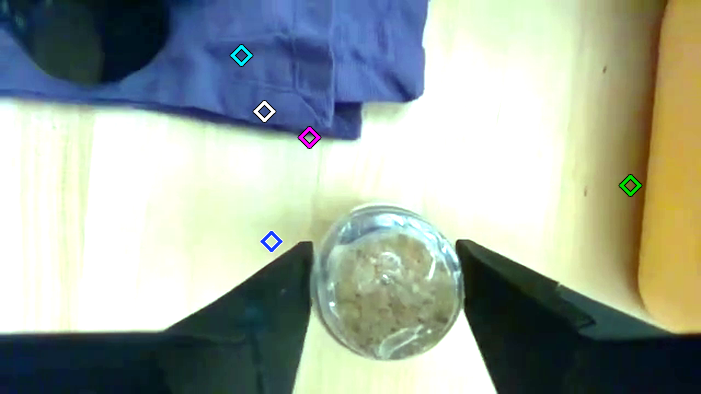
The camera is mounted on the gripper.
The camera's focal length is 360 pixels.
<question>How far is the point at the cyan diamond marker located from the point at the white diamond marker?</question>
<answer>~22 mm</answer>
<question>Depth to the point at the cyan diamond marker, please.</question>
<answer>~129 mm</answer>
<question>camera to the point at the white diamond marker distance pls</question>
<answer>~129 mm</answer>
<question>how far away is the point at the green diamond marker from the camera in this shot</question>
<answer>~137 mm</answer>
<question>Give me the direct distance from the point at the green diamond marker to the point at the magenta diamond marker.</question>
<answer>~127 mm</answer>
